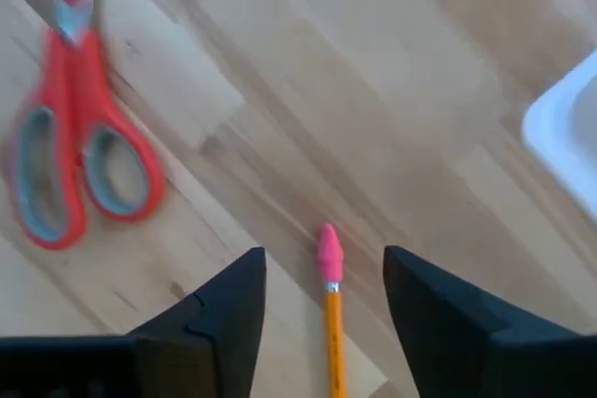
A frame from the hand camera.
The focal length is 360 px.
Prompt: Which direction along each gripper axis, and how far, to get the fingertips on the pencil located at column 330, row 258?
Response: 0.4 cm to the right, then 2.6 cm down, then 4.9 cm forward.

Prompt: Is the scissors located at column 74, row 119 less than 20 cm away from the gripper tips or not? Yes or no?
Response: Yes.

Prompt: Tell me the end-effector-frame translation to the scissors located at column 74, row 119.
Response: 11.6 cm to the left, then 3.3 cm up, then 7.5 cm forward.

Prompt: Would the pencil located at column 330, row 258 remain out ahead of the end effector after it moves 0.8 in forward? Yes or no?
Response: Yes.

